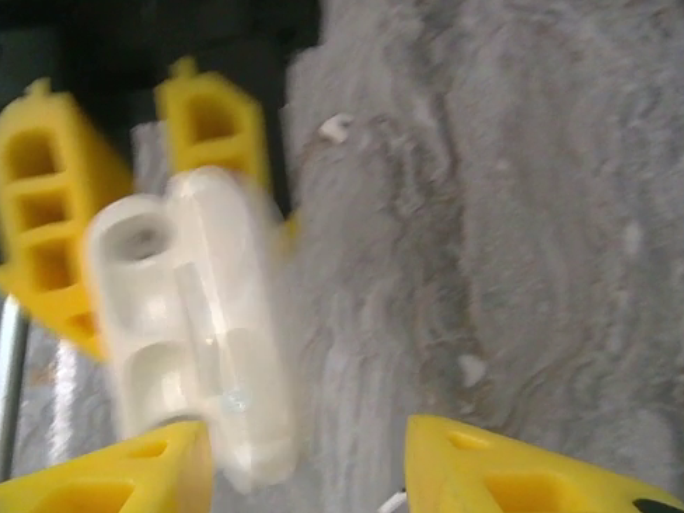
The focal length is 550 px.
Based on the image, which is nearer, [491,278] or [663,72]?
[491,278]

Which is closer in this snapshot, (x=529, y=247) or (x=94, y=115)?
(x=94, y=115)

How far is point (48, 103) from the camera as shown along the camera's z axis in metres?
0.10

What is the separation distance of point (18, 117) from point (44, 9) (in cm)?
2.4

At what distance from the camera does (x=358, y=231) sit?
416 millimetres

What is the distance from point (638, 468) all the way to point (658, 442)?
2.4cm

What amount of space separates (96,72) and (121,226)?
0.162 ft

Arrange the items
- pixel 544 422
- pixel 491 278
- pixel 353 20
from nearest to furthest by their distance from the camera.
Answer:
pixel 544 422, pixel 491 278, pixel 353 20

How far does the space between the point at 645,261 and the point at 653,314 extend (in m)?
0.04

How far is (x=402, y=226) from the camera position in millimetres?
422

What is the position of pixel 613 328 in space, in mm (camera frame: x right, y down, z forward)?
(193, 51, 404)

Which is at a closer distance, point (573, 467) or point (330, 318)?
point (573, 467)

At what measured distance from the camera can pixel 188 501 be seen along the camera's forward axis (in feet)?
0.26

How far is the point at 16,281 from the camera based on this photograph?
105mm

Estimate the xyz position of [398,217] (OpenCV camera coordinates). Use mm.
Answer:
(43, -30, 426)

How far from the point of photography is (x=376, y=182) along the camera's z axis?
438 mm

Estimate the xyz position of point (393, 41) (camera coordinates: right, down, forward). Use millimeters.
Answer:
(48, -204, 516)

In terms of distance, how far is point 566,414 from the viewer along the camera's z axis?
0.37m

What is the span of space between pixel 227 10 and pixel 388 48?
43.6 cm

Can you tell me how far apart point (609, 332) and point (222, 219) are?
37.8 centimetres

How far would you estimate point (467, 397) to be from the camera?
36.8cm

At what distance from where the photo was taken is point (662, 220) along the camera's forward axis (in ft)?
1.49

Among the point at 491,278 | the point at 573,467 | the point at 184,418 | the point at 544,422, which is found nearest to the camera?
the point at 573,467
